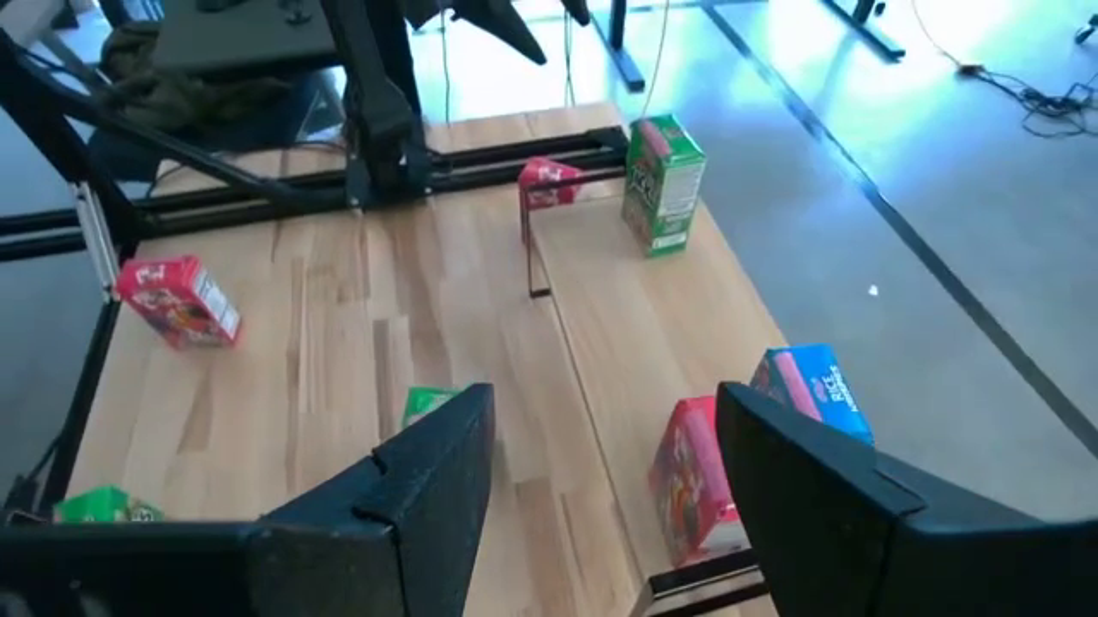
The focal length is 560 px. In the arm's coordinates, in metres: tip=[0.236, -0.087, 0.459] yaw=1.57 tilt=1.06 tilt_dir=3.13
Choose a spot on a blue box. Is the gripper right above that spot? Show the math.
Blue box: at (798, 377)
Where the gripper would land: below the picture
Gap right in the picture ≈ 0.142 m
Gap up in the picture ≈ 0.136 m
Picture right, in the arm's axes = (cos(yaw), sin(yaw)) = (cos(1.57), sin(1.57)) = (0.001, 1.000)
Picture up, in the arm's axes = (-sin(yaw), cos(yaw)) = (-1.000, 0.001)
Move = gap right × picture right + gap up × picture up = 0.142 × (0.001, 1.000) + 0.136 × (-1.000, 0.001) = (-0.136, 0.142) m
Target = tip + move = (0.236, -0.087) + (-0.136, 0.142) = (0.100, 0.055) m
Length of the move = √((-0.136)² + 0.142²) = 0.197 m
Lined up (within 0.02 m)? 0.197 ≥ 0.02, so no
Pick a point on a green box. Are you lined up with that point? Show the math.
Green box: at (664, 161)
Where the gripper would land: below the picture
Gap right in the picture ≈ 0.084 m
Gap up in the picture ≈ 0.357 m
Picture right, in the arm's axes = (cos(yaw), sin(yaw)) = (cos(1.57), sin(1.57)) = (0.001, 1.000)
Picture up, in the arm's axes = (-sin(yaw), cos(yaw)) = (-1.000, 0.001)
Move = gap right × picture right + gap up × picture up = 0.084 × (0.001, 1.000) + 0.357 × (-1.000, 0.001) = (-0.357, 0.084) m
Target = tip + move = (0.236, -0.087) + (-0.357, 0.084) = (-0.121, -0.003) m
Length of the move = √((-0.357)² + 0.084²) = 0.367 m
Lined up (within 0.02 m)? 0.367 ≥ 0.02, so no
